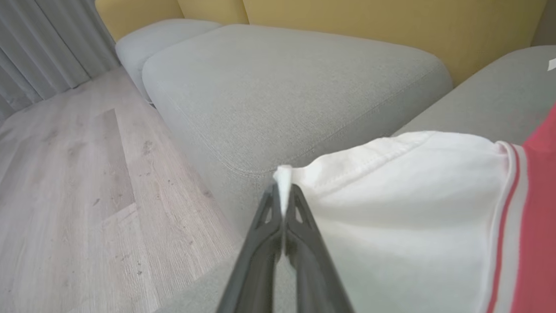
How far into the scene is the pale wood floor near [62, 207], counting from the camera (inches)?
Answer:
about 40.2 inches
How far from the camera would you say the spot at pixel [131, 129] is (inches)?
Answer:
about 56.7 inches
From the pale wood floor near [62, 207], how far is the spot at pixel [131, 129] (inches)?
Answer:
about 22.2 inches
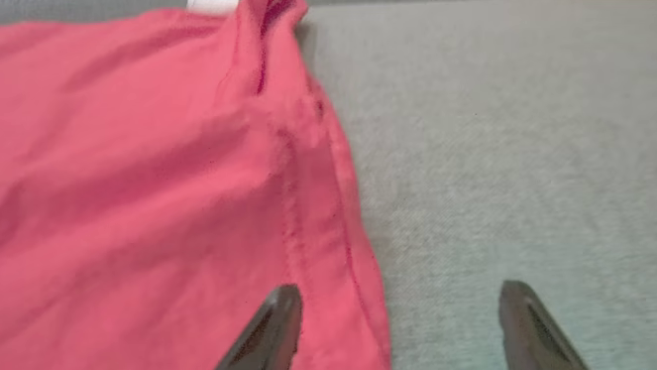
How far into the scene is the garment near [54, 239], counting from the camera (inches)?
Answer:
about 5.9 inches
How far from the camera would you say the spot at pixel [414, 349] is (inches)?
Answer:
about 5.0 inches
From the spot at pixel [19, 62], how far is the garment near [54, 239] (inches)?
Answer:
about 5.4 inches
